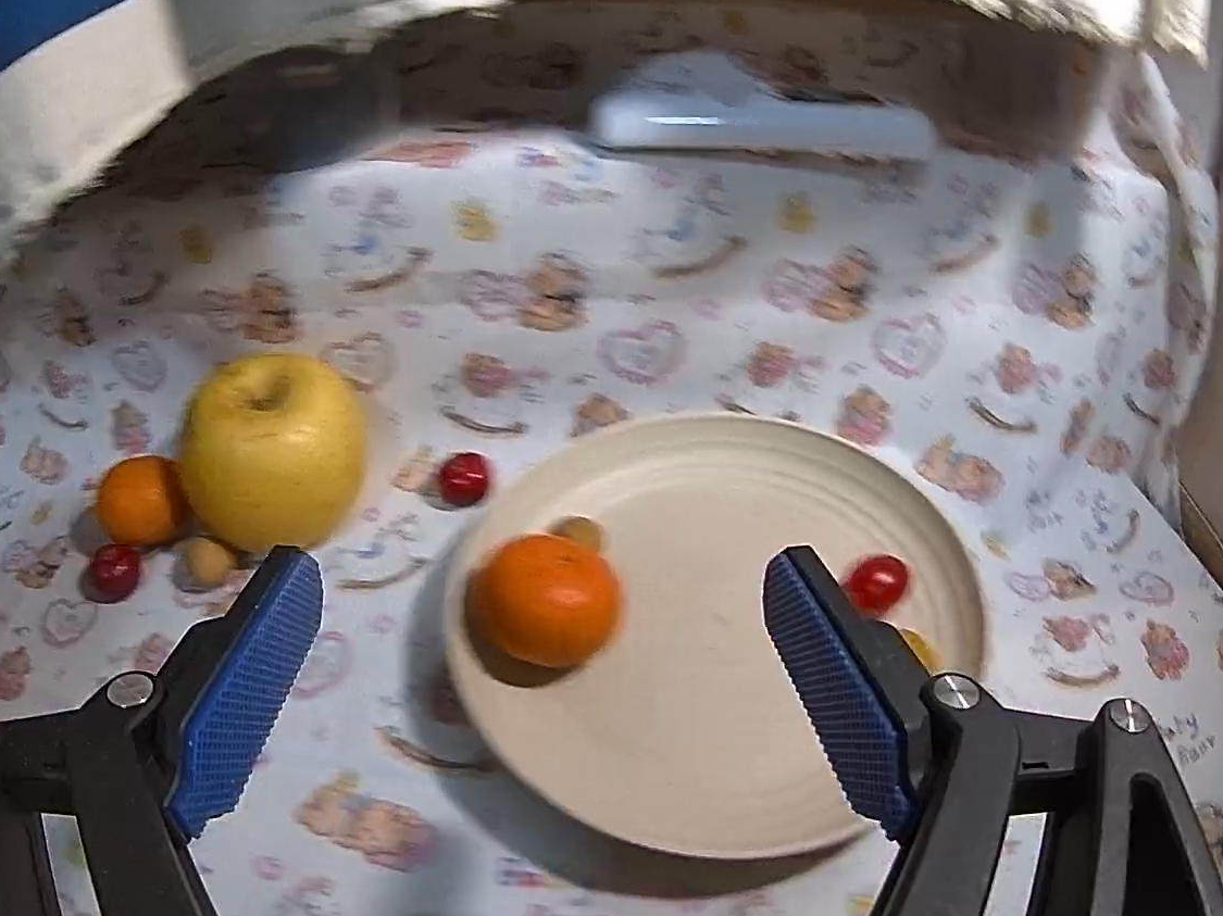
Question: To approach the red cherry tomato @ (878, 579) from the side facing the mandarin @ (546, 599), do I come in from the left or right, in the camera view?
A) right
B) left
Answer: B

Question: From the camera's view, to catch the mandarin @ (546, 599) before it topples sideways into the red cherry tomato @ (878, 579), put the support on its left or right side?
A) left
B) right
Answer: B

